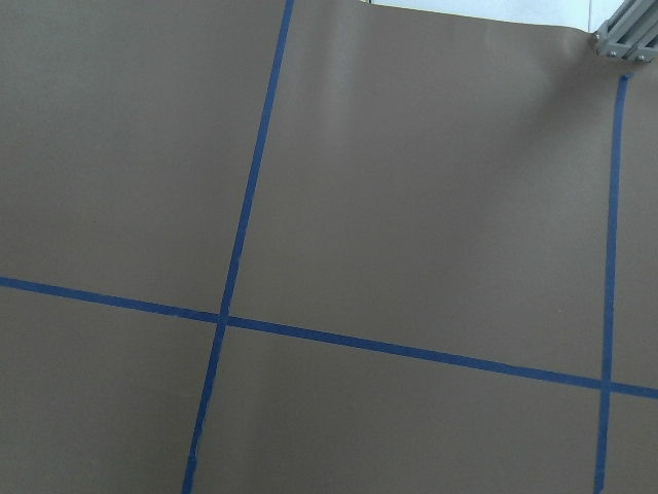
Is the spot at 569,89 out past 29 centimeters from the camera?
yes
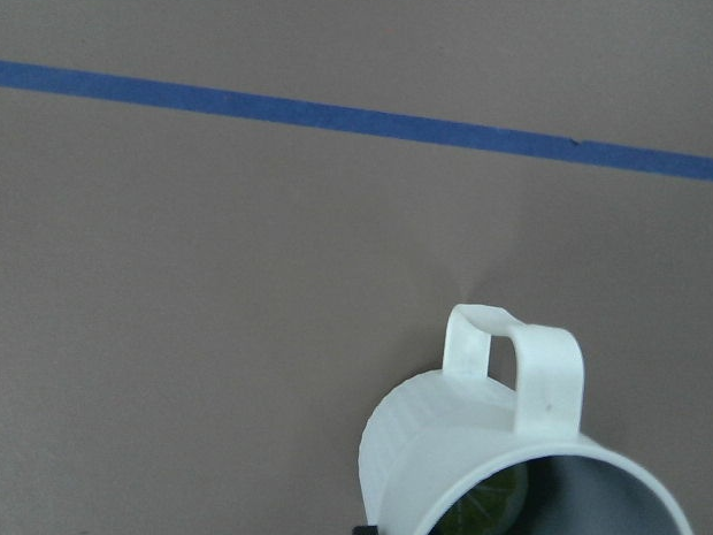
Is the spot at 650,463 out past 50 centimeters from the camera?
no
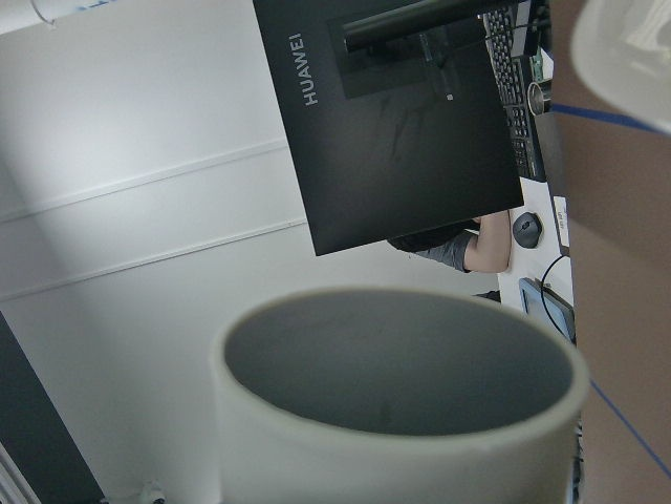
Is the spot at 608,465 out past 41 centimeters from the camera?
yes
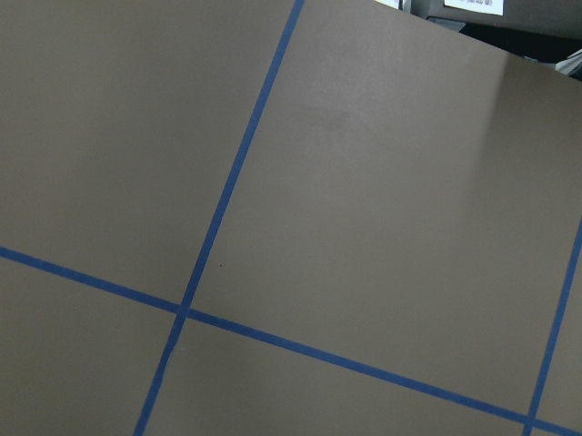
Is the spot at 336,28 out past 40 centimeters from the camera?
yes
